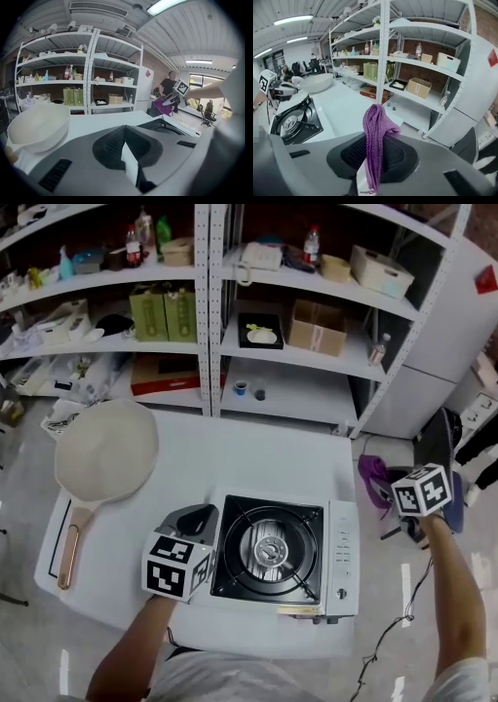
> I need to know which of the spot at pixel x=322, y=101 and the spot at pixel x=408, y=100 is farther from the camera.
the spot at pixel x=408, y=100
> Next: the spot at pixel x=329, y=54 or the purple cloth near x=376, y=131, which is closer to the camera?
the purple cloth near x=376, y=131
> The spot at pixel x=377, y=122 is how far from the camera?
9.8 centimeters
> Along the viewing direction, how far away is the spot at pixel x=386, y=150?
7.8 centimeters
